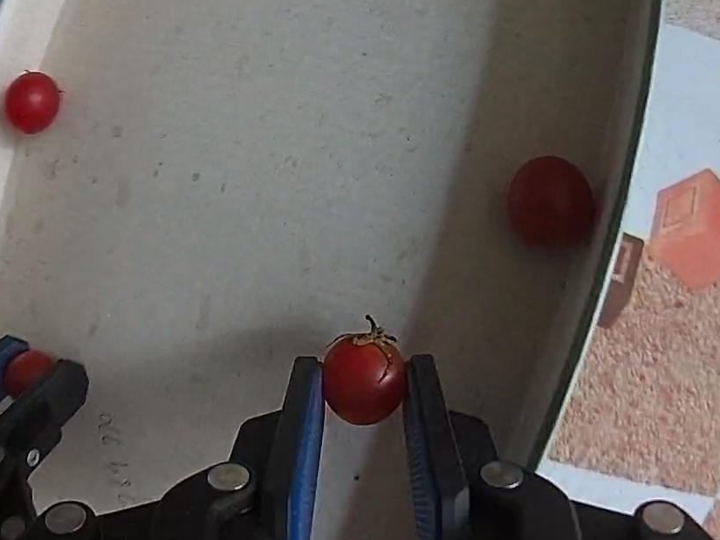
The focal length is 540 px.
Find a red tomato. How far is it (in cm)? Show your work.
Position in the image: (365, 370)
Edges: (338, 339), (390, 413)
Apparent size = √((390 − 338)² + (413 − 339)²) = 90 px
Actual size ≈ 2.0 cm
Distance = focal length × actual size / apparent size = 540 × 2.0 / 90 = 12.0 cm
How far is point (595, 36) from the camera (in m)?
0.129
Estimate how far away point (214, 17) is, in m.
0.158
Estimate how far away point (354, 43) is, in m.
0.146
